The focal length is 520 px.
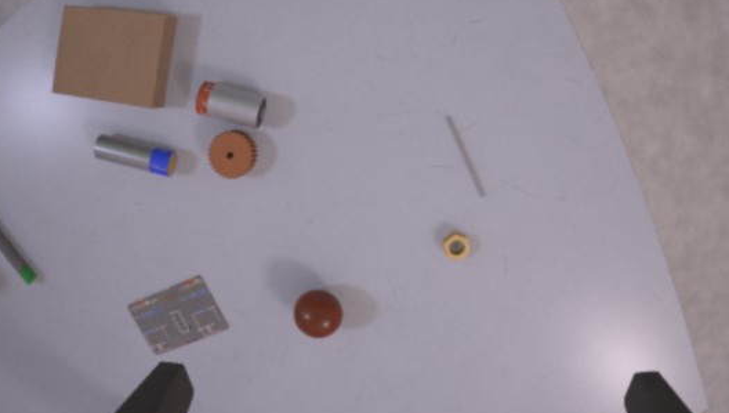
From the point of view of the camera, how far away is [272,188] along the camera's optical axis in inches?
16.03

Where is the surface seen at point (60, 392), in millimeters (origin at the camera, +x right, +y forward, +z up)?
(-327, 463, -201)

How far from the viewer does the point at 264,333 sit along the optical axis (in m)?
0.436

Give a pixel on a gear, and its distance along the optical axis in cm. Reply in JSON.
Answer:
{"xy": [232, 154], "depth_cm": 40.1}

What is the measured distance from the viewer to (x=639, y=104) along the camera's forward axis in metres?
1.185

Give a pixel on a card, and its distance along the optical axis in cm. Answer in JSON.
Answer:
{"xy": [178, 315], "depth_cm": 43.4}

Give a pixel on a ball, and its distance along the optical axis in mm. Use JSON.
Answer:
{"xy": [318, 314], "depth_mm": 389}

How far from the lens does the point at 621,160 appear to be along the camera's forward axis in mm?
393

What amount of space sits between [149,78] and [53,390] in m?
0.353

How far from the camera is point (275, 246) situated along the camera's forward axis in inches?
16.44

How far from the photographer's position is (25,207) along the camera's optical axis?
16.52 inches

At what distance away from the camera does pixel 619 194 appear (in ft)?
1.310

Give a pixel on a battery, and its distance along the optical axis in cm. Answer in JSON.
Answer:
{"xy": [231, 105], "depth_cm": 36.8}

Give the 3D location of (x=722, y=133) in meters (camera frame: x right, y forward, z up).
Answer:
(1.002, 1.191, 0.193)

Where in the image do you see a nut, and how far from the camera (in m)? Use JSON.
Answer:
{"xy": [459, 253], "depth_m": 0.407}

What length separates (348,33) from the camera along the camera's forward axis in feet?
1.243
